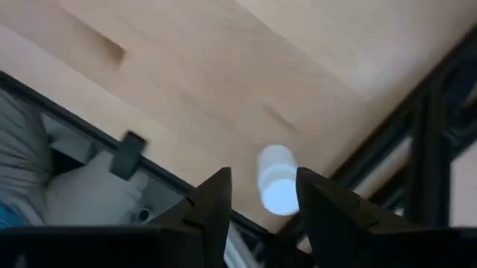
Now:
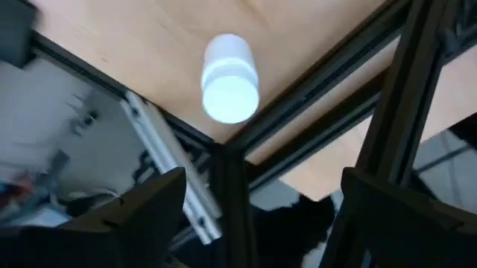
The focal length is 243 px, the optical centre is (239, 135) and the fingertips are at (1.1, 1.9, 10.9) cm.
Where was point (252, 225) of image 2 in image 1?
out of view
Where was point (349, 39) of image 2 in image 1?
[370, 140]
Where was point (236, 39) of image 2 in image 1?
[281, 148]
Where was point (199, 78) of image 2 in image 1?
[256, 181]
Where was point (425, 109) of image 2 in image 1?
[449, 196]
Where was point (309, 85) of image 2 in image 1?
[344, 179]
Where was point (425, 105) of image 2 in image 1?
[448, 193]
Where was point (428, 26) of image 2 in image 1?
[429, 131]
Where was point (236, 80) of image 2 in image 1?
[285, 182]
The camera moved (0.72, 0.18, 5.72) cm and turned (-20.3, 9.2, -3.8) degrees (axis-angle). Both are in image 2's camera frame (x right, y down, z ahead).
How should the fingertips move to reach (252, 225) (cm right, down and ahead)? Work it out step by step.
In image 1: out of view, so can't triangulate
Estimated depth ~ 20.6 cm
Right of the camera = (x - centre x) * depth / focal length = (252 - 239) * 20.6 / 243 = 1.1 cm
Down from the camera = (y - centre y) * depth / focal length = (225 - 135) * 20.6 / 243 = 7.6 cm
Offset = (right, down, depth) - fingertips = (1.1, 7.6, 20.6) - (1.1, 1.9, 10.9) = (0.0, 5.7, 9.7) cm
Between the fingers? no
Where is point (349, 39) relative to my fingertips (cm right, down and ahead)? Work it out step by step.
In image 1: (370, 140)
Lens distortion: small
With the camera's turn undone = (370, 140) rotated by (20.3, -9.2, 3.8) degrees = (330, 61)
Parallax in y = 61 - 39 = 22 px
Pixels from centre = 61 - 135 = -74 px
Depth = (focal length * move down - pixels from centre * move ahead) / parallax = (243 * 0.18 - (-74) * 5.72) / 22 = (43.74 - (-423.28)) / 22 = 467.02 / 22 = 21.2 cm
Right of the camera = (x - centre x) * depth / focal length = (349 - 239) * 21.2 / 243 = 9.6 cm
Down from the camera = (y - centre y) * depth / focal length = (39 - 135) * 21.2 / 243 = -8.4 cm
Offset = (right, down, depth) - fingertips = (9.6, -8.4, 21.2) - (1.1, 1.9, 10.9) = (8.5, -10.3, 10.3) cm
Between the fingers? no
